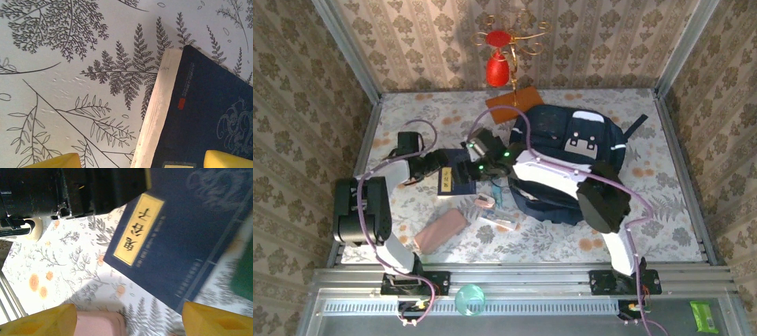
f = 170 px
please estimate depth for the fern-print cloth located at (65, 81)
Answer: 0.103 metres
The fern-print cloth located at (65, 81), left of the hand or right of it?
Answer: left
